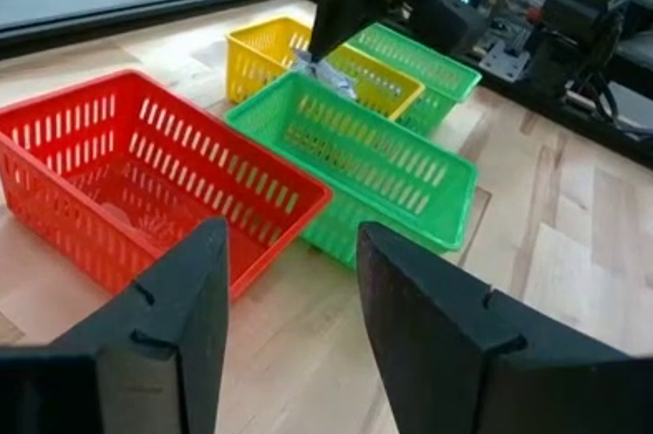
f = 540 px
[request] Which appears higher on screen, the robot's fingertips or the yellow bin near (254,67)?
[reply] The yellow bin near (254,67) is higher in the picture.
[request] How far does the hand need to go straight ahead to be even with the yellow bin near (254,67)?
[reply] About 35.8 centimetres along the axis.
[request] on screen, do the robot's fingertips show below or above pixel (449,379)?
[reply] The robot's fingertips appear above pixel (449,379) in the picture.
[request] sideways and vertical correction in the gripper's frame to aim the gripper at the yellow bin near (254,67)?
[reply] Shift 0.8 centimetres left and 3.6 centimetres down.
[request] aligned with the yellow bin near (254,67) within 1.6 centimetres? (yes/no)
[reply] No
